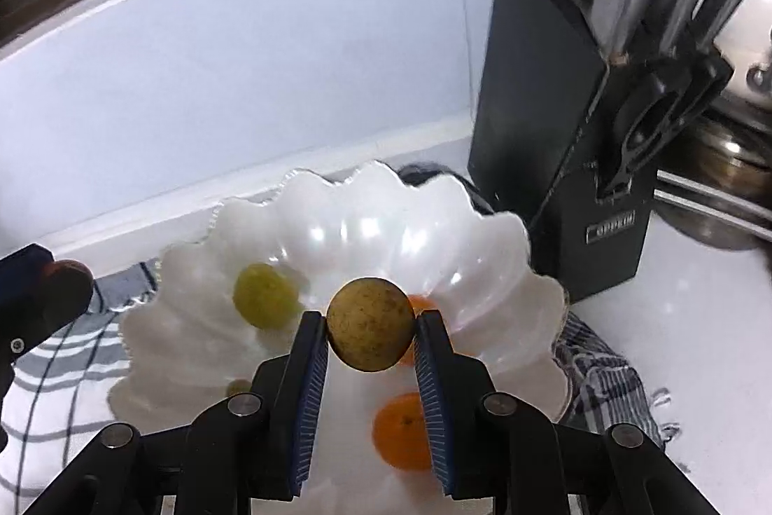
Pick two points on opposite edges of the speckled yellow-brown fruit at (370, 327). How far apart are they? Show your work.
Actual span ≈ 2.7 cm
Endpoints: (370, 277), (370, 372)
Span in the image = 372 − 277 = 95 px
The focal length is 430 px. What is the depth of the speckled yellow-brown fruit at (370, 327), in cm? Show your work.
Distance from the camera = focal length × actual span / span in the image = 430 × 2.7 / 95 = 12.2 cm
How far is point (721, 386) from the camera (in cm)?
20.8
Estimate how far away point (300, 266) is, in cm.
33.9
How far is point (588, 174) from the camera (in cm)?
22.7
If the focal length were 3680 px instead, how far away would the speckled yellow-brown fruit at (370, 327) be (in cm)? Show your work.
Distance from the camera = focal length × actual span / span in the image = 3680 × 2.7 / 95 = 104.6 cm
